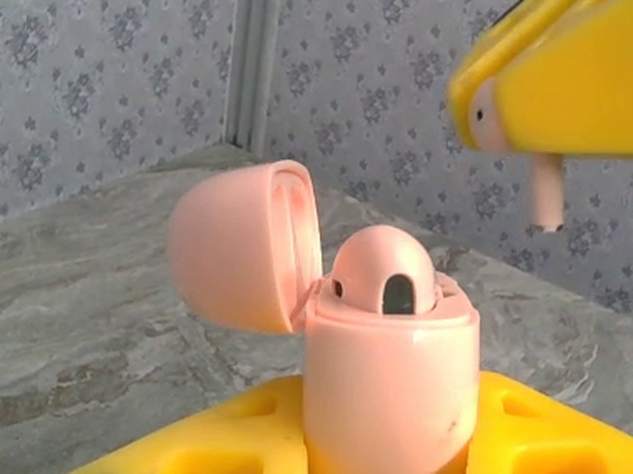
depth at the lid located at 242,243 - 8.1 cm
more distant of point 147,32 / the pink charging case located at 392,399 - point 147,32
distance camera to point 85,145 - 72.7 cm
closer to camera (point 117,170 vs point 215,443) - point 215,443
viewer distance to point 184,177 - 78.4 cm
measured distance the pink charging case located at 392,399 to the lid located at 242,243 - 2.6 cm
